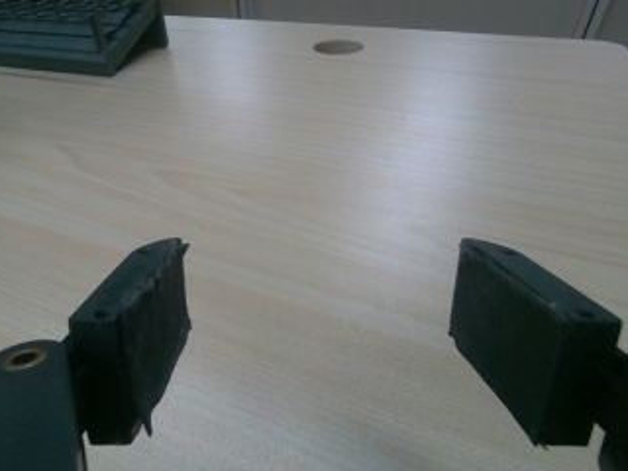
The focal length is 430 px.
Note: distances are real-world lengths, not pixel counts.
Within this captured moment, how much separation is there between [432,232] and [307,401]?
10.5 cm

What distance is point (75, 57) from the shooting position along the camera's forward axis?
0.375 meters

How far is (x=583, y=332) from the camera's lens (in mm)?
70

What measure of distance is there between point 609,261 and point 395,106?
17.4cm

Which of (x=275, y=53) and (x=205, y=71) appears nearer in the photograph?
(x=205, y=71)

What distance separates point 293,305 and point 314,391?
39 millimetres

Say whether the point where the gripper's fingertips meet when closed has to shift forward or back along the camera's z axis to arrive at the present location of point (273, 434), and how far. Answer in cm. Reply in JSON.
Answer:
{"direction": "forward", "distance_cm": 2.1}

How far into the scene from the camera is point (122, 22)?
0.385 m

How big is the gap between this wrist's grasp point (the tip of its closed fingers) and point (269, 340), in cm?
6.0

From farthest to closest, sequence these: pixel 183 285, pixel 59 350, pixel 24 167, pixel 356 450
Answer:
1. pixel 24 167
2. pixel 356 450
3. pixel 183 285
4. pixel 59 350

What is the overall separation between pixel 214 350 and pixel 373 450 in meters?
0.065

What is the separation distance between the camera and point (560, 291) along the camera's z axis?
0.077m

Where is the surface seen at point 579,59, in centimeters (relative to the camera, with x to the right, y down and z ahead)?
(22.8, -15.1, 38.4)

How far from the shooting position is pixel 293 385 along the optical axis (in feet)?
0.481

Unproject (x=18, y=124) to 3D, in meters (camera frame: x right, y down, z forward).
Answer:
(-0.221, -0.083, 0.300)

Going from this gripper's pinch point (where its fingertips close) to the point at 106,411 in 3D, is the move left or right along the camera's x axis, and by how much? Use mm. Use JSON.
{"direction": "left", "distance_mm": 33}

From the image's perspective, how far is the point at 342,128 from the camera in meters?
0.291

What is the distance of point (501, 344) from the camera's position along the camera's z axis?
85 mm

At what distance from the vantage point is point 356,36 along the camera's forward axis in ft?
1.466

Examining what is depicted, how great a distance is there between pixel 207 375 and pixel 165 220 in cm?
9.5

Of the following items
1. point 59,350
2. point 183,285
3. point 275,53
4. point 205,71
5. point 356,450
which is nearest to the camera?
point 59,350

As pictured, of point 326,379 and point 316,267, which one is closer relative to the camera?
point 326,379

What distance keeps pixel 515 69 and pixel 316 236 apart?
27.1cm

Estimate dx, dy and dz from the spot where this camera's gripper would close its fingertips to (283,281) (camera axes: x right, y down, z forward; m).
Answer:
(-0.013, 0.013, 0.070)

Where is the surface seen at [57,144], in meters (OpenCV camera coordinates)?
(-0.175, -0.062, 0.277)

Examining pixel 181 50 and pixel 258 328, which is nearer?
pixel 258 328

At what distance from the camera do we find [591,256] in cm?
19.7
